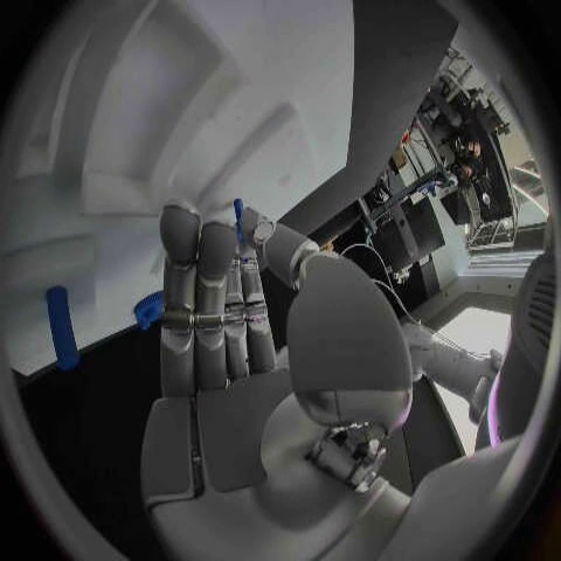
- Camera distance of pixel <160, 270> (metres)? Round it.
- 0.15 m
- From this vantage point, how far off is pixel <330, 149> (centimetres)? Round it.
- 14 cm
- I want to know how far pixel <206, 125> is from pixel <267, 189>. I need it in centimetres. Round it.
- 9 cm
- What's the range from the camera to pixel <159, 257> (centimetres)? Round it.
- 13 cm
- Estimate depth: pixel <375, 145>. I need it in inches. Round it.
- 7 in
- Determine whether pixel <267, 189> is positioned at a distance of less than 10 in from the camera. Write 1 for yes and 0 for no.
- 1
